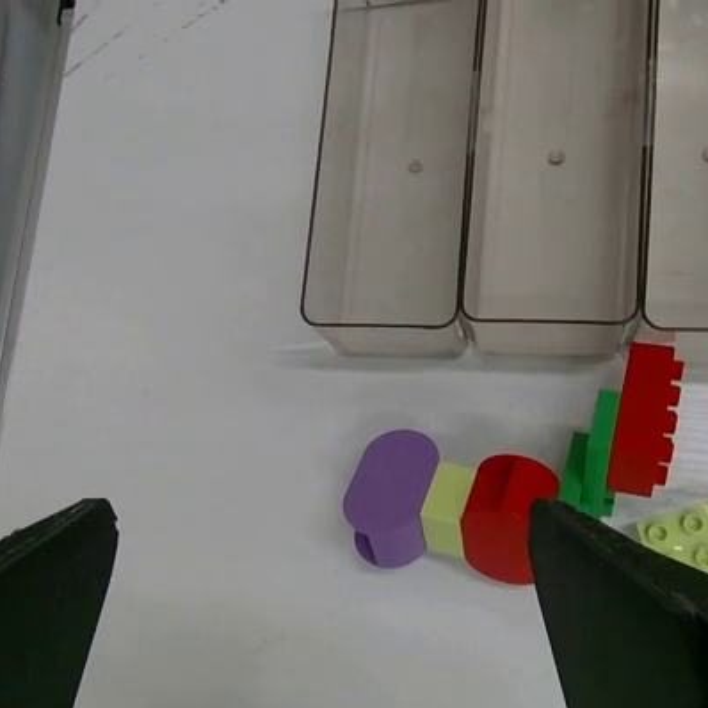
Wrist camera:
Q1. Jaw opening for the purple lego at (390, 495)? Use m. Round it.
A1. I'd estimate 0.04 meters.

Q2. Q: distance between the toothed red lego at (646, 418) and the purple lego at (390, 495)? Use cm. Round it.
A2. I get 12 centimeters.

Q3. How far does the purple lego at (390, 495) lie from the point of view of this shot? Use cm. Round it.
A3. 33 centimeters or so.

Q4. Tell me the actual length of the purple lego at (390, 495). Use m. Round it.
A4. Maybe 0.07 meters.

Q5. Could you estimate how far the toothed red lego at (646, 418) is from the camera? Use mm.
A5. 295 millimeters from the camera.

